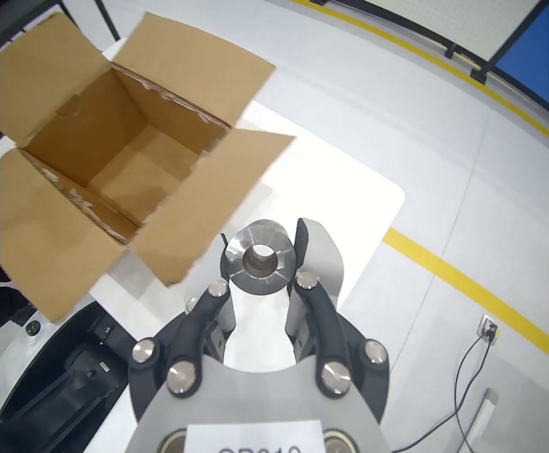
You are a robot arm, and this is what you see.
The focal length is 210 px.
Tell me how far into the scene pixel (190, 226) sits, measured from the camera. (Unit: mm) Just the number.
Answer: 247
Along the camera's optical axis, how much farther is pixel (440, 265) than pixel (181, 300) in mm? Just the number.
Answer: 620
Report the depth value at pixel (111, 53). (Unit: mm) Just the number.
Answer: 608
